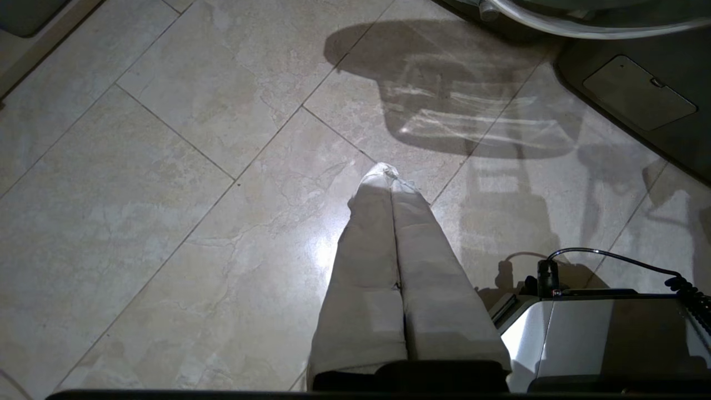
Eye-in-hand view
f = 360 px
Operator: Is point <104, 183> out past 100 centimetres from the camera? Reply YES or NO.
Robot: NO
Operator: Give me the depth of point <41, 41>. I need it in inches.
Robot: 29.5 inches
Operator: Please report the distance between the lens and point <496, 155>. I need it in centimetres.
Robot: 75.6 centimetres
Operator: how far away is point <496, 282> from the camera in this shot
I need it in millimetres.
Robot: 714 millimetres
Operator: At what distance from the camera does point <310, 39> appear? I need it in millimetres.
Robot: 796 millimetres
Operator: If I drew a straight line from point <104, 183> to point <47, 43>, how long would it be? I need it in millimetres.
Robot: 347 millimetres
